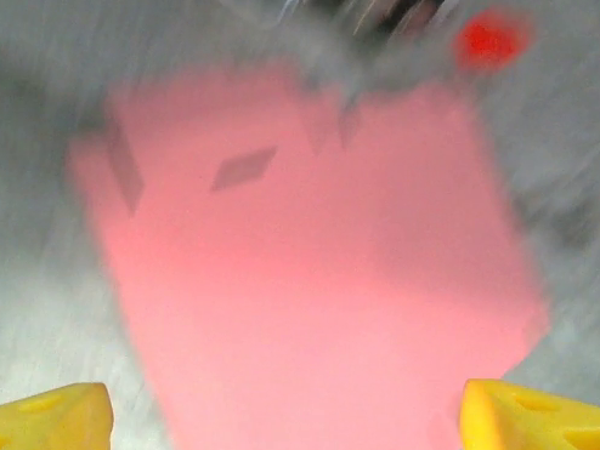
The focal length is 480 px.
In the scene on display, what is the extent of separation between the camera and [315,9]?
345 millimetres

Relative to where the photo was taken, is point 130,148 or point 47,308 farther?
point 130,148

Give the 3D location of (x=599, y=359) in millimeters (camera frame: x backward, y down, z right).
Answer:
(-479, 133, 295)

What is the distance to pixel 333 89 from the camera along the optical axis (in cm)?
33.8

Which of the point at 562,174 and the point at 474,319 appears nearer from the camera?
the point at 474,319

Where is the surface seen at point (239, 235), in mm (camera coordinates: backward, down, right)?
(-271, 6, -34)

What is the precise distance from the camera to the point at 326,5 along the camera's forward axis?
0.34m

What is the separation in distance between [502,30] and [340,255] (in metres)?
0.28

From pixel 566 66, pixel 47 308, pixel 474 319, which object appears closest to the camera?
pixel 47 308

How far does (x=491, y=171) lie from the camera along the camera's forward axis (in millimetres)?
434

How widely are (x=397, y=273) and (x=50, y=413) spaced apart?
0.28 meters

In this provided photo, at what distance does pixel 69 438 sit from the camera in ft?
0.25

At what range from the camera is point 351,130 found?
34.1cm

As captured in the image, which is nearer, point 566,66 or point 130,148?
point 130,148

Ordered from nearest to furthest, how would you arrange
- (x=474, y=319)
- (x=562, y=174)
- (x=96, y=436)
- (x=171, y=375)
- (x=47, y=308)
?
(x=96, y=436), (x=47, y=308), (x=171, y=375), (x=474, y=319), (x=562, y=174)

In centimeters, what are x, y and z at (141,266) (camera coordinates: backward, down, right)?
(-23.4, 2.1, -7.9)

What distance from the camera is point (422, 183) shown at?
1.227 ft

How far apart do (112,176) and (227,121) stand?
0.257 ft

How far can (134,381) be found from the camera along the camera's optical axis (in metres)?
0.22

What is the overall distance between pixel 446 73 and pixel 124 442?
0.38 meters

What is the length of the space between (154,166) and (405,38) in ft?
0.83

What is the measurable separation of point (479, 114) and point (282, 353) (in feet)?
0.98

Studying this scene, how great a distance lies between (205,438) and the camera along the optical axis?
23.5cm
